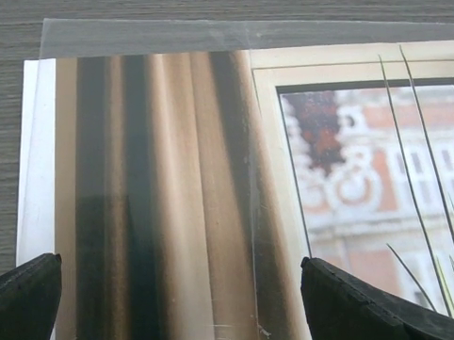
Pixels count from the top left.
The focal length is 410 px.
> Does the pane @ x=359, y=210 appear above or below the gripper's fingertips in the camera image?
In the camera image, the pane @ x=359, y=210 is above the gripper's fingertips.
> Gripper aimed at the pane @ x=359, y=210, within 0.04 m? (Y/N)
N
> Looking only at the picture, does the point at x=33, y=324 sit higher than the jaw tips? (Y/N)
N.
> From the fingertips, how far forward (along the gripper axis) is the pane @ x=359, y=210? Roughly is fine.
The pane @ x=359, y=210 is 4 cm ahead.
